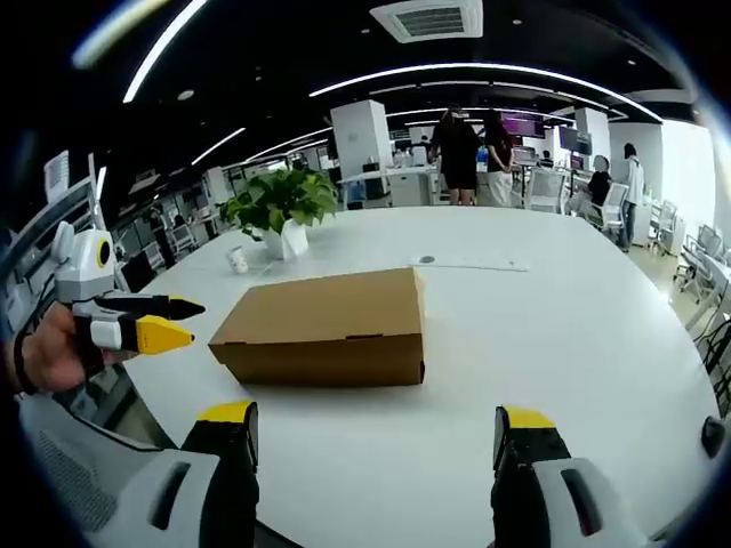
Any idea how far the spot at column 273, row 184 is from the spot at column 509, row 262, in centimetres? About 64.5 cm, straight-line.
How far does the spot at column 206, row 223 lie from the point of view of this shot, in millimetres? 4318 mm.
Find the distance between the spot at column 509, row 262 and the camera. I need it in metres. The spot at column 509, row 262 sits about 0.518 m away.
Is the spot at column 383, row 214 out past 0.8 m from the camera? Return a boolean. true
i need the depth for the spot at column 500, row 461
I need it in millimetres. That's 65 mm.
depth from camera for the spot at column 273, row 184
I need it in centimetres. The camera is 56.9 cm from the spot at column 273, row 184.
